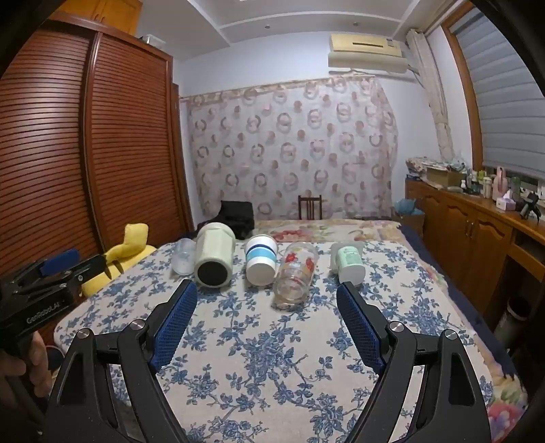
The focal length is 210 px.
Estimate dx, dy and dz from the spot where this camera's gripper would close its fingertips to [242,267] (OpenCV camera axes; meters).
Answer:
(-0.053, 0.051, 0.309)

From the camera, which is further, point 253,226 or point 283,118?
point 283,118

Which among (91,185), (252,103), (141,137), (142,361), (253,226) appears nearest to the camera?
(142,361)

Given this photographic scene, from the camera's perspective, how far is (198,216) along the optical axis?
244.6 centimetres

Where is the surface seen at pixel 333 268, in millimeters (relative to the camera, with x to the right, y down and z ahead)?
(129, 82, 385)

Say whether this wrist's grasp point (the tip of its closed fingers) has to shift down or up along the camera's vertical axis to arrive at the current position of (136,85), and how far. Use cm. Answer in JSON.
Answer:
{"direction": "up", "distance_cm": 86.6}

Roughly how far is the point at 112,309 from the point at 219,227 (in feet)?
0.93

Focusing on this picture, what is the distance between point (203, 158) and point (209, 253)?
215.5 cm

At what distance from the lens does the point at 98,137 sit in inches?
26.96

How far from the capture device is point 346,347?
0.689ft

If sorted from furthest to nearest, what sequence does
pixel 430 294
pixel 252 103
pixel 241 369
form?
pixel 252 103, pixel 430 294, pixel 241 369

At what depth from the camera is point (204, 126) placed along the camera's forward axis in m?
2.13

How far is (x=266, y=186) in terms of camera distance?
7.280ft

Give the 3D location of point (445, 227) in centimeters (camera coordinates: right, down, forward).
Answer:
(136.3, 0.8, 116.8)

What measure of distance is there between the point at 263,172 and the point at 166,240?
128.8cm

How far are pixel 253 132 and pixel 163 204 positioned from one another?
130.2 centimetres

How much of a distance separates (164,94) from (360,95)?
6.018 ft

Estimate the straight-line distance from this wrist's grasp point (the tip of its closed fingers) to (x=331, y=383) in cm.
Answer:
14.8

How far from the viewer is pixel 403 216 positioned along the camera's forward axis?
1.58 m

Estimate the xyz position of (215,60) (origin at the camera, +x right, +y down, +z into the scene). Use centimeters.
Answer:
(-61.2, -197.9, 188.4)

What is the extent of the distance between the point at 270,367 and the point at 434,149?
2.50 metres

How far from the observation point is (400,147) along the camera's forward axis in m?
1.79

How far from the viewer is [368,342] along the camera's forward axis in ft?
0.23

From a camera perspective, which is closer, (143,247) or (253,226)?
(143,247)

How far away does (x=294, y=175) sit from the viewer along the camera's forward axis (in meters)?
2.13

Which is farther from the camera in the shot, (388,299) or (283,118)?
(283,118)

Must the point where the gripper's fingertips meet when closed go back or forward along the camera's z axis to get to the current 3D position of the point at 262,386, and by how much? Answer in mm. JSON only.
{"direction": "forward", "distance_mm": 44}
